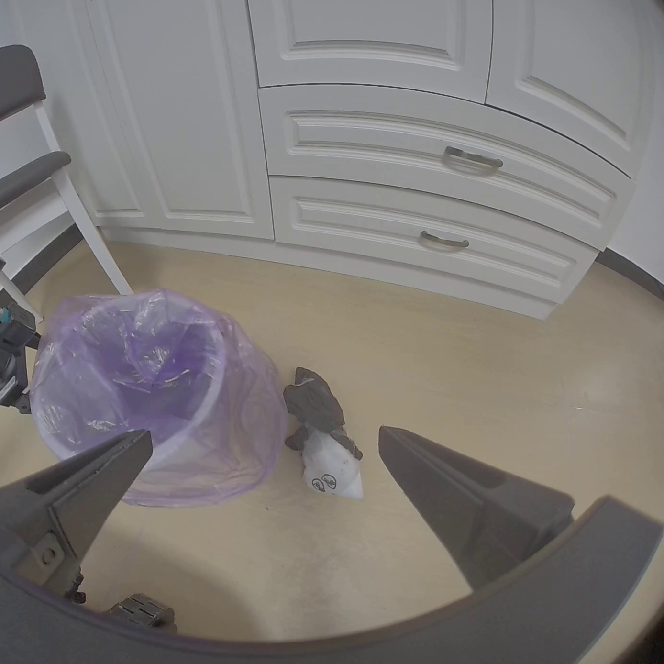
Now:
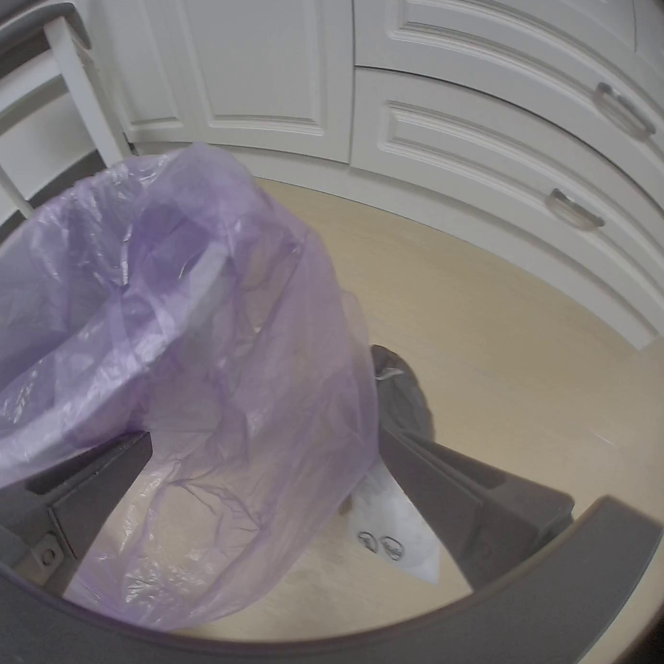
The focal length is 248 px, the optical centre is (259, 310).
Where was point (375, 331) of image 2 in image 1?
[304, 357]
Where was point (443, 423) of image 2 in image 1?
[359, 408]
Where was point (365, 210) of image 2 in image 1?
[292, 270]
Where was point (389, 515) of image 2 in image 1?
[322, 461]
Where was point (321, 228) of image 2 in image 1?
[261, 291]
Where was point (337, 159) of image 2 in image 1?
[266, 237]
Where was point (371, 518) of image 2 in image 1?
[315, 468]
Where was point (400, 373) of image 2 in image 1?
[312, 380]
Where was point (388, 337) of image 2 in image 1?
[313, 361]
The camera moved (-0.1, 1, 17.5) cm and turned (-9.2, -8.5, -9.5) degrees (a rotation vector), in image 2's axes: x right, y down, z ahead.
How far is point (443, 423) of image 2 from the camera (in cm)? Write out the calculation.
Same point in image 1: (359, 408)
Lens distortion: too large to triangulate
Estimated depth ~ 23.9 cm
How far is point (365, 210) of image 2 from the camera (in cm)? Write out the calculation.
Same point in image 1: (292, 270)
Lens distortion: too large to triangulate
Estimated depth ~ 46.7 cm
